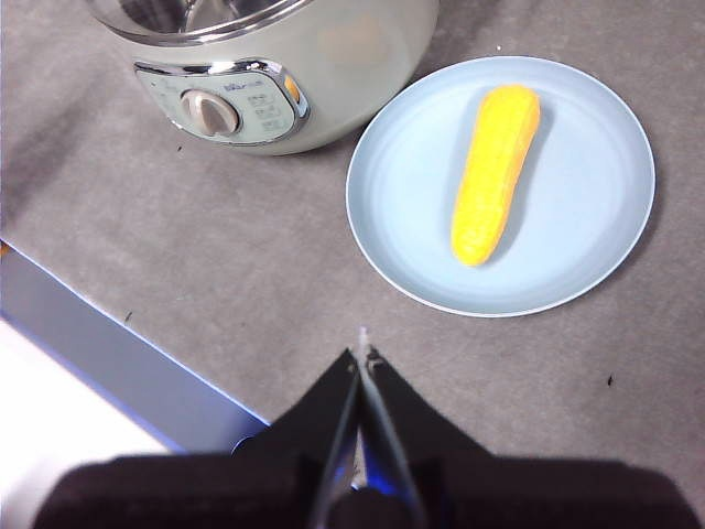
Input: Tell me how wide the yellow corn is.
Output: 0.035 m
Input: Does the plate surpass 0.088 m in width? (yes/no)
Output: yes
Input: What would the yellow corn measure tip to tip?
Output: 0.129 m
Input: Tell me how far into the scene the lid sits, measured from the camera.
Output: 0.380 m
